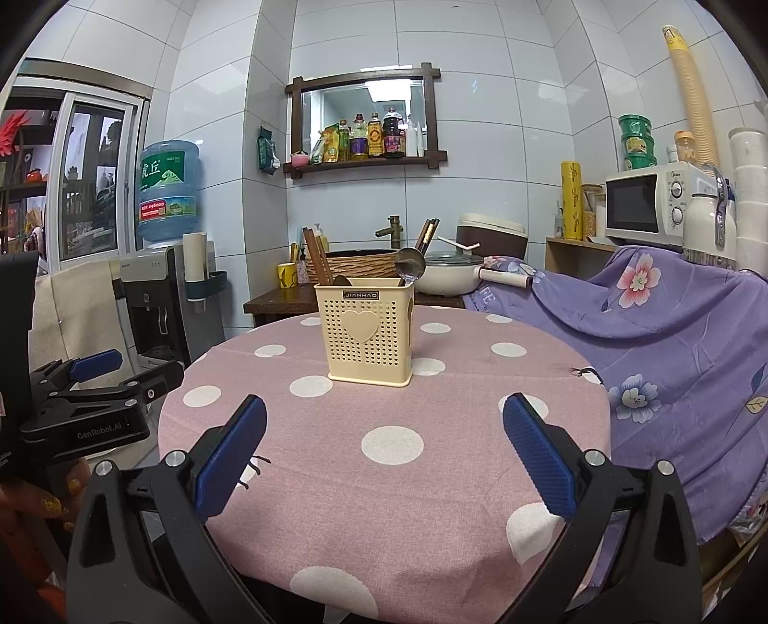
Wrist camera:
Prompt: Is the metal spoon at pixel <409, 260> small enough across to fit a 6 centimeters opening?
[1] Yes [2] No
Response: 1

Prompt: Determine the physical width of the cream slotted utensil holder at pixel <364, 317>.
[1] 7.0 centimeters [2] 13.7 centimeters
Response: 2

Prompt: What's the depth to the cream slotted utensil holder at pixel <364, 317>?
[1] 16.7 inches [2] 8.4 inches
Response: 1

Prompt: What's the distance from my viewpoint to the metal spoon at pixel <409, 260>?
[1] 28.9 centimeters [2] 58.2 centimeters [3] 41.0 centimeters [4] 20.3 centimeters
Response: 3

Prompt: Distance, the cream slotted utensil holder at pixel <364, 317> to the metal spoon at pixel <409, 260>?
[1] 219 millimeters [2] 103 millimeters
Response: 2

